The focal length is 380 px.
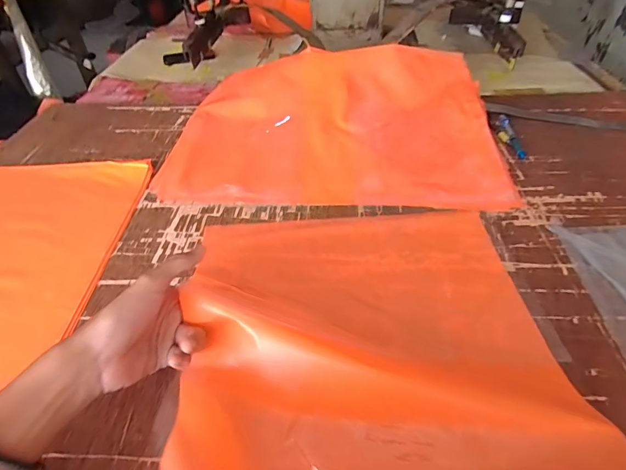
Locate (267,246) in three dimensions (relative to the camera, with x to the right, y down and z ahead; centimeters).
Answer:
(-5.7, 1.5, 48.1)

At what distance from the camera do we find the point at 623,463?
0.263m

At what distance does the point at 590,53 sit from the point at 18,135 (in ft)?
6.787

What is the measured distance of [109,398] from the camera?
35.3 centimetres

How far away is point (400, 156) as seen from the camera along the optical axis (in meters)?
0.600

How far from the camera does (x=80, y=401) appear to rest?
11.22 inches

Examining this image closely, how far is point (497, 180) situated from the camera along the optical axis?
55.1 cm

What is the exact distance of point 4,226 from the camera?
1.689 feet

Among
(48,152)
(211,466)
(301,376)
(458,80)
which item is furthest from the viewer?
(458,80)

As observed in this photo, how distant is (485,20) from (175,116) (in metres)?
0.739

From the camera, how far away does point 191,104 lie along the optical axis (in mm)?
786

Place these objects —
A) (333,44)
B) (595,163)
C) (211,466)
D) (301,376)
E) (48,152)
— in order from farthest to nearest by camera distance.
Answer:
(333,44) > (48,152) > (595,163) > (301,376) > (211,466)

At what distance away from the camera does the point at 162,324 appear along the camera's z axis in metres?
0.347

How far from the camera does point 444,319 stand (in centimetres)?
39.2

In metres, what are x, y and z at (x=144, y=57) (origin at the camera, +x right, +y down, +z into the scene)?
(-0.434, -0.457, 0.987)

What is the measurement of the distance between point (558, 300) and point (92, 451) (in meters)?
0.473

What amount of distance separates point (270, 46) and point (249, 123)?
0.470 metres

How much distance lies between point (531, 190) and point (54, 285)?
0.634 meters

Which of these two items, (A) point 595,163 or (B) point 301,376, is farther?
(A) point 595,163

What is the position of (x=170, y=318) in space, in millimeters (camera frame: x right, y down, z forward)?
(-131, 77, 352)

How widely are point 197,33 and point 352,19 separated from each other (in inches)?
14.19

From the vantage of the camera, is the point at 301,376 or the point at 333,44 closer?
the point at 301,376

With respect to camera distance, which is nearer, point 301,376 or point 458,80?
point 301,376
